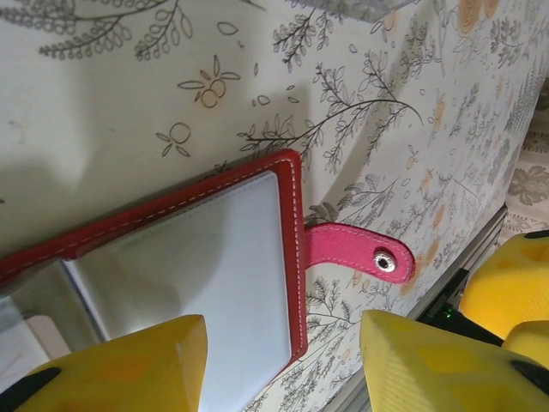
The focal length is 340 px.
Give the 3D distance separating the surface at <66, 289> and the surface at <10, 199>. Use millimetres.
22

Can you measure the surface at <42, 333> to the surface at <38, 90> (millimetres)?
49

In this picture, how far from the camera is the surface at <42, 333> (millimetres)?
69

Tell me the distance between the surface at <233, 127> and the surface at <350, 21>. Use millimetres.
65

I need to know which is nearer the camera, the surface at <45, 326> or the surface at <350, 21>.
surface at <45, 326>

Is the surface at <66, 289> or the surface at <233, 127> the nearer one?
surface at <66, 289>

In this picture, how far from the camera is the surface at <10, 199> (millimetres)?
66

